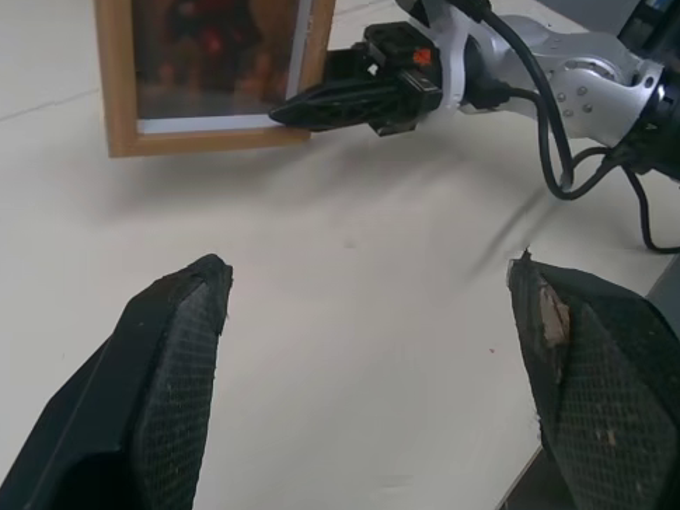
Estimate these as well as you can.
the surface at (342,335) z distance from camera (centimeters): 31.6
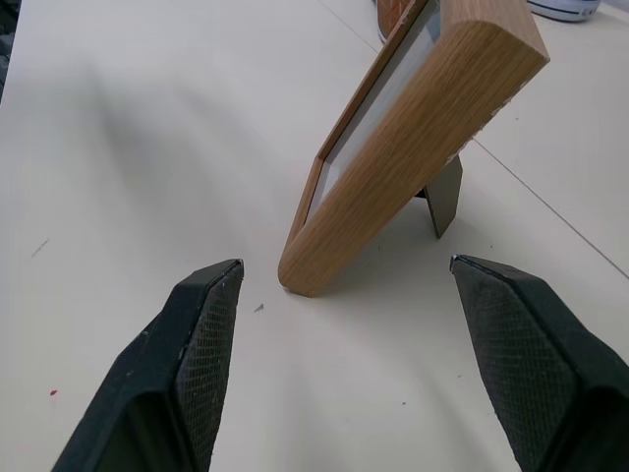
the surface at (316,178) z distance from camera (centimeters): 26.6
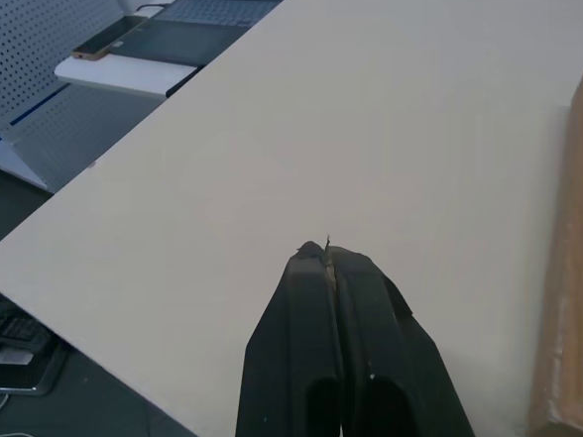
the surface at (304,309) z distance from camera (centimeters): 6.9
